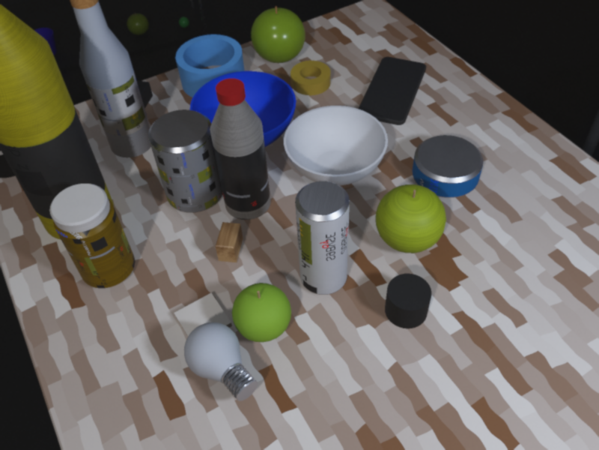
Of the bowl at (335, 144) and the cylinder at (407, 301), the one nearer the lens is the cylinder.
Of the two, the bottle at (239, 152) and the spot at pixel (298, 13), the farther is the spot at pixel (298, 13).
Between the tile at (201, 314) and the spot at pixel (579, 21), the more distant from the lens is the spot at pixel (579, 21).
